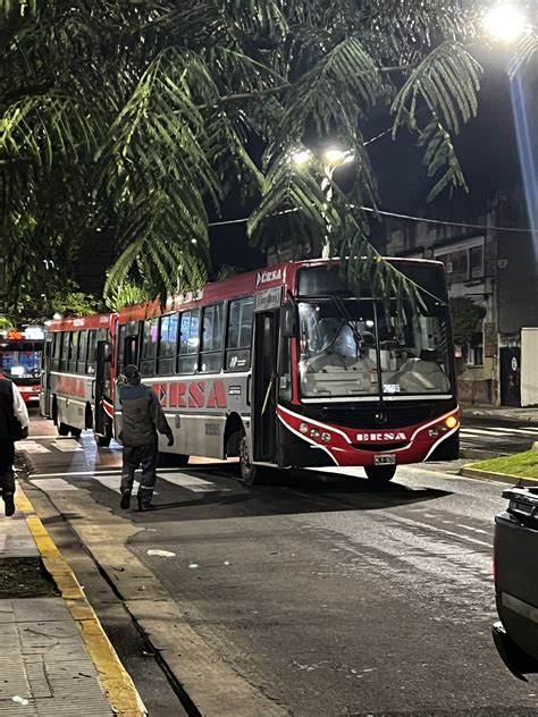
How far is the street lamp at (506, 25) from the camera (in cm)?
662.1
